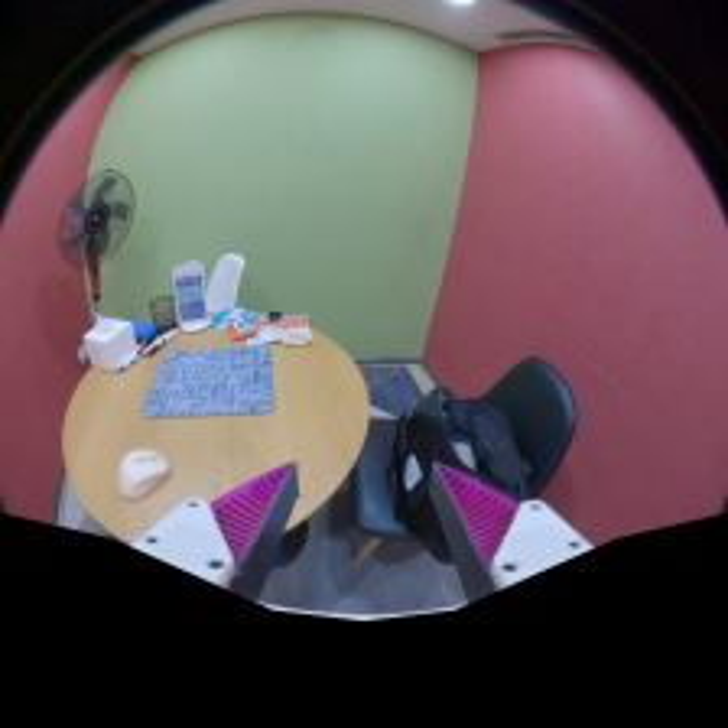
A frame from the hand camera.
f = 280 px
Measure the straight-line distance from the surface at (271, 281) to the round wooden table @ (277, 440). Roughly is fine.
approximately 126 centimeters
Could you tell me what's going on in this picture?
A two-jawed gripper reaches into a small room with green and red walls, where a round wooden table holds a patterned mat and assorted items beside a dark chair with a black bag on it.
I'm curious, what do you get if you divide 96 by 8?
Dividing 96 by 8 gives 12.
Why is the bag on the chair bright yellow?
The bag on the chair is actually black, not yellow.
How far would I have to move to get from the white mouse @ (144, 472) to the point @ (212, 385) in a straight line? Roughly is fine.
approximately 28 centimeters
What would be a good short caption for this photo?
Gripper's view of a cluttered round table
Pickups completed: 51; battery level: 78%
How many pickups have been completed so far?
51 pickups have been completed so far.
